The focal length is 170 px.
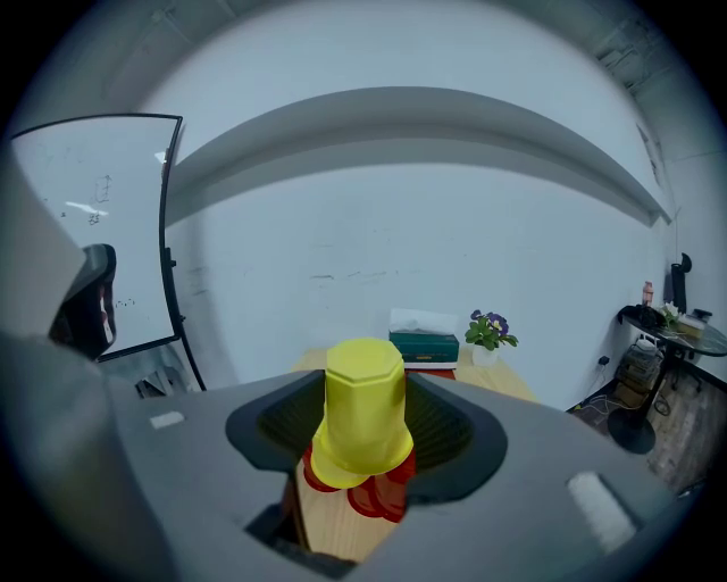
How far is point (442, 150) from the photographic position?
0.436 metres

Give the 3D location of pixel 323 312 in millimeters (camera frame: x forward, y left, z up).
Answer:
(553, 145, -77)

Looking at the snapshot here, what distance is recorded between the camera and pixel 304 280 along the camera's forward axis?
0.541m

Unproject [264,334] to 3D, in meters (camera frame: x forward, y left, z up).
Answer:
(0.590, 0.396, -0.177)

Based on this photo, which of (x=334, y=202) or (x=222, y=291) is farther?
(x=222, y=291)

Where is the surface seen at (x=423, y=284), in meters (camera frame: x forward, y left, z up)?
(0.511, -0.173, 0.012)

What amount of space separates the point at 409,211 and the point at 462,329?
16.31 inches

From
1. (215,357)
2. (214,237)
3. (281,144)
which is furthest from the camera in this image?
(215,357)

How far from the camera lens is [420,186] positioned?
46.5 centimetres

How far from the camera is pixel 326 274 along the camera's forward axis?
532 mm

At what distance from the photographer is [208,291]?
589 mm

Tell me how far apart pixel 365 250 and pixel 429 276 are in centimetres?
21.3

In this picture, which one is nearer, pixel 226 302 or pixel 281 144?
pixel 281 144

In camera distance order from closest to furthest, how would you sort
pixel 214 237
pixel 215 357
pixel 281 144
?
pixel 281 144 < pixel 214 237 < pixel 215 357

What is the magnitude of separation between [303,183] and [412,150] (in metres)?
0.366

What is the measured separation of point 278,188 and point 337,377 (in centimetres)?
63.2

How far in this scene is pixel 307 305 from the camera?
55.4cm

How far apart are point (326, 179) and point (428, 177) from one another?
0.320 meters

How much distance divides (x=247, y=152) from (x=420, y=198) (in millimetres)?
652

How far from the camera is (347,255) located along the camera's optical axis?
0.518m

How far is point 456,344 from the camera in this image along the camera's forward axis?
33.7 centimetres

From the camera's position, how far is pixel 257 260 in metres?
0.546

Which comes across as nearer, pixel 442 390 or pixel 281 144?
pixel 442 390
